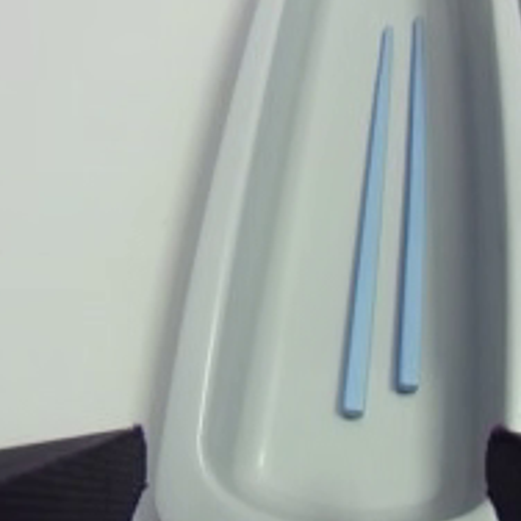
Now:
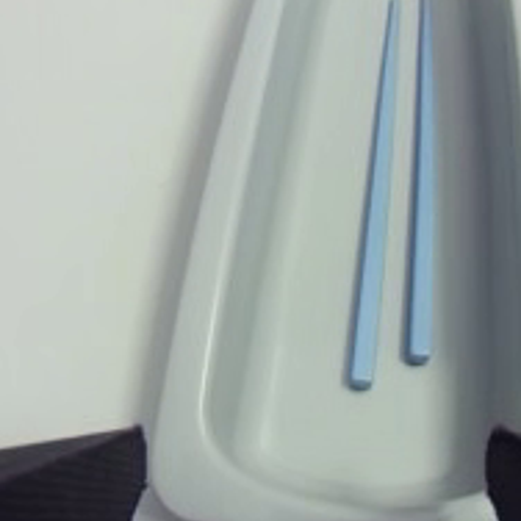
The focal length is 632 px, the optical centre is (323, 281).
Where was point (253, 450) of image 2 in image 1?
[249, 476]
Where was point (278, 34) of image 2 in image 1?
[269, 74]
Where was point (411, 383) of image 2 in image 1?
[400, 411]
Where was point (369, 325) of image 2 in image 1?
[361, 354]
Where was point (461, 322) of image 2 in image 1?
[449, 350]
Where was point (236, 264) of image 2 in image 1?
[231, 301]
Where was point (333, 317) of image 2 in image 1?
[327, 346]
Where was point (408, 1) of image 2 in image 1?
[401, 30]
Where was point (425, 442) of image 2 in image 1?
[414, 465]
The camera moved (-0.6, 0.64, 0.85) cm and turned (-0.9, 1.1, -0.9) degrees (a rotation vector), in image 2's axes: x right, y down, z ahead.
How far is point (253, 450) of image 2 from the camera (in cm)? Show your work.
In image 1: (249, 476)
Lens distortion: too large to triangulate
Depth by eye ≈ 16.0 cm
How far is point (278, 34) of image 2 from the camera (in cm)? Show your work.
In image 1: (269, 74)
Lens distortion: too large to triangulate
Depth by eye ≈ 18.2 cm
